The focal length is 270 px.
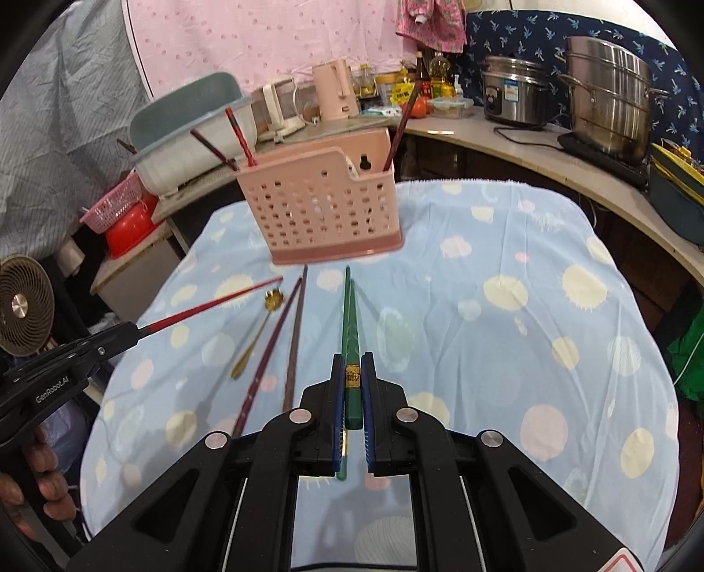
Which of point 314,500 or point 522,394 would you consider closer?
point 314,500

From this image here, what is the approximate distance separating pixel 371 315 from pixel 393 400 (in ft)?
0.634

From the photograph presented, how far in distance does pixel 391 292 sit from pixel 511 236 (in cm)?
18.4

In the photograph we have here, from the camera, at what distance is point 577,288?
23.5 cm

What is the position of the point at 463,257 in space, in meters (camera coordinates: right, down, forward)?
(0.133, -0.048, 0.311)

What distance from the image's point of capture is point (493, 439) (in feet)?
0.201

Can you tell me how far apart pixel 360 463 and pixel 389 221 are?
0.863ft

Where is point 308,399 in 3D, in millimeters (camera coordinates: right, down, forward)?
(-16, 36, 89)

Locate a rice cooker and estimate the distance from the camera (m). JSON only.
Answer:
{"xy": [513, 90], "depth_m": 0.573}

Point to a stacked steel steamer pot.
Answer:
[610, 95]

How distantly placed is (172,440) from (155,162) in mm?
715

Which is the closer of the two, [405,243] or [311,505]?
[311,505]

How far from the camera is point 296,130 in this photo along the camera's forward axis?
830 millimetres

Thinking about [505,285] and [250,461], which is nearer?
[250,461]

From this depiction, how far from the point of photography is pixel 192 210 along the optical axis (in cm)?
64.5

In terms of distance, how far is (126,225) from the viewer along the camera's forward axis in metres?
0.627

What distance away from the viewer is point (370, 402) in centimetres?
8.5

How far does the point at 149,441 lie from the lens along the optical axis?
0.204 metres

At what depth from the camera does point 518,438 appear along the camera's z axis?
0.532 ft
